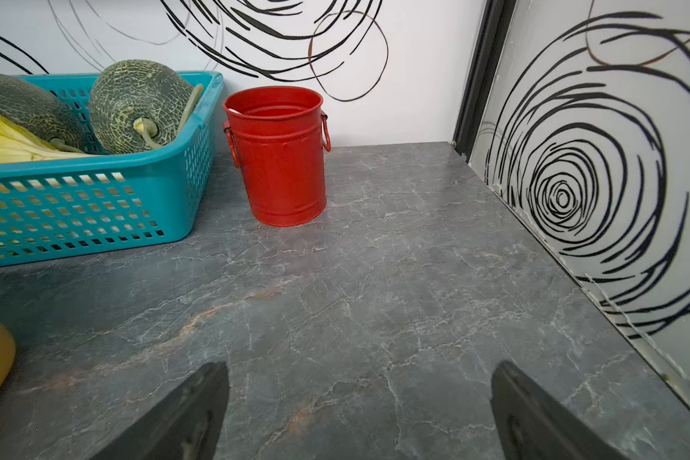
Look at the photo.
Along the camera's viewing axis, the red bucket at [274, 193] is 11 in out.
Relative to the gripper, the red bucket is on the left.
